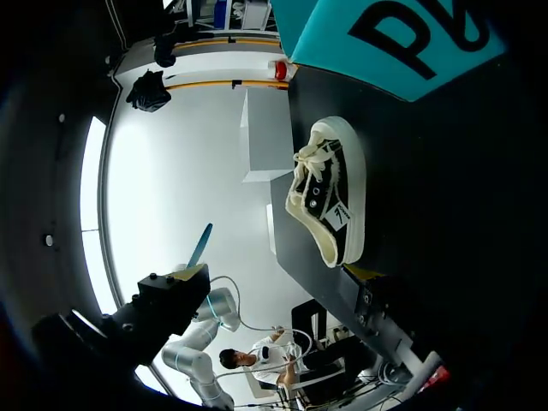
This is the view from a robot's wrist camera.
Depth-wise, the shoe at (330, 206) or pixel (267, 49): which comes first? The shoe at (330, 206) is closest.
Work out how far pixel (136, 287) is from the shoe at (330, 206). Looks like 2.1 meters.
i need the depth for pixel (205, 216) Estimated at 1.6 meters.
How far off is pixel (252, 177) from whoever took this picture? Maybe 0.7 meters.
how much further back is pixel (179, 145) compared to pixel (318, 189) My estimate is 1.3 meters.
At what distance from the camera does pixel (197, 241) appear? Its depth is about 1.5 meters.
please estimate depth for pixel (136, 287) About 1.3 meters from the camera.
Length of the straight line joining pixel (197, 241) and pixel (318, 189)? 1.6 meters
